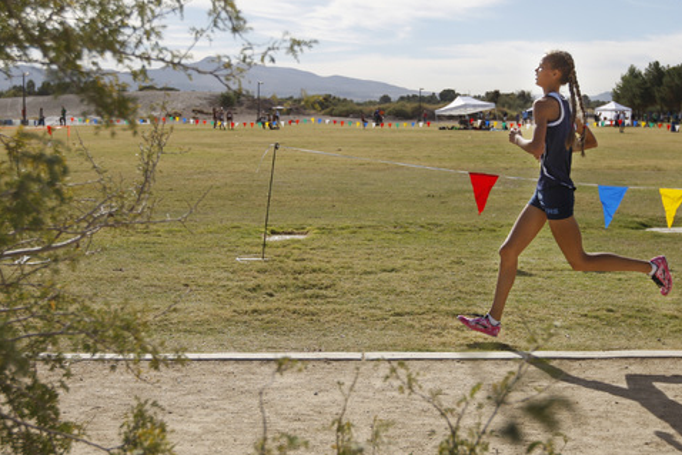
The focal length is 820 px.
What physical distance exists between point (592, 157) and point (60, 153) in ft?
107

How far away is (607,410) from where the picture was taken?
5.03 meters

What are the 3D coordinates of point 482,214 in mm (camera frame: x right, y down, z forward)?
(2587, -236, 15098)

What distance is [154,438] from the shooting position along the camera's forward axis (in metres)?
2.57

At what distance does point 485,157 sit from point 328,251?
23.0 metres

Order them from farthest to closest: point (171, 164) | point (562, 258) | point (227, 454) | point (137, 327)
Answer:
point (171, 164) > point (562, 258) > point (227, 454) > point (137, 327)

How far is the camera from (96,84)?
248 centimetres

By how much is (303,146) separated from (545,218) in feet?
104

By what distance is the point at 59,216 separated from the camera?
120 inches

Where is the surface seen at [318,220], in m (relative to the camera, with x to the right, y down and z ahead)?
(-0.38, -0.12, 13.90)

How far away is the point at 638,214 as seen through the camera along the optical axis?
15078mm

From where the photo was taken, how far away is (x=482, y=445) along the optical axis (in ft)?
8.24

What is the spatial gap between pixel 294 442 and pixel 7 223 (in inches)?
41.5

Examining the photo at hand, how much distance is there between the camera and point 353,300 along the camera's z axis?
7.85m

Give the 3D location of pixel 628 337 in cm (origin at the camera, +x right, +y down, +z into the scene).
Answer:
(231, 88, 673)

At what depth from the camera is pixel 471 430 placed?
2.55 metres

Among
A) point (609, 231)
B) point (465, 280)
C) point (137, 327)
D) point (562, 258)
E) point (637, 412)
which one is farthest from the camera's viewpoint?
point (609, 231)

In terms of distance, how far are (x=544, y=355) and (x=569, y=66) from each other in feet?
7.37

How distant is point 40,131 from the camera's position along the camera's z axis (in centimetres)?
251

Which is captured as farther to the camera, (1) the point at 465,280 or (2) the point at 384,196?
(2) the point at 384,196

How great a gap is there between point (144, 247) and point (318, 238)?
2.52 meters

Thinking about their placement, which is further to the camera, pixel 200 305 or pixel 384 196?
pixel 384 196

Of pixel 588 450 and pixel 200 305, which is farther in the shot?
pixel 200 305
